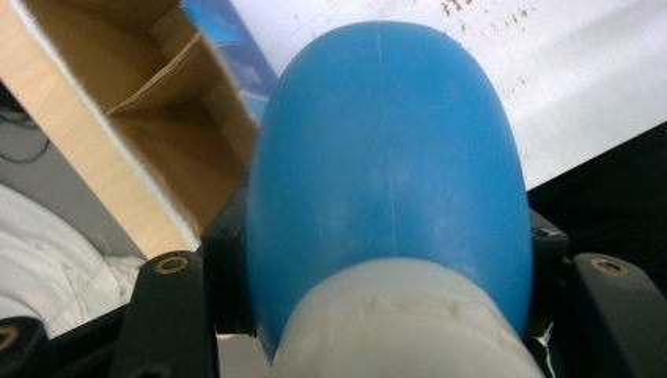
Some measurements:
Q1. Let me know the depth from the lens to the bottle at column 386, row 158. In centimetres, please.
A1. 6.6 cm

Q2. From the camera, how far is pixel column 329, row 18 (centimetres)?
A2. 37.1 cm

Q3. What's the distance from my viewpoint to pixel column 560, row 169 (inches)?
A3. 15.9 in

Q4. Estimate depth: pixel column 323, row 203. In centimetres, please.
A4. 6.7 cm

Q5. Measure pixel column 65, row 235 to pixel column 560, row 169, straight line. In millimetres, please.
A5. 1477 mm

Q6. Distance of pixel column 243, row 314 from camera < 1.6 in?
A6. nope

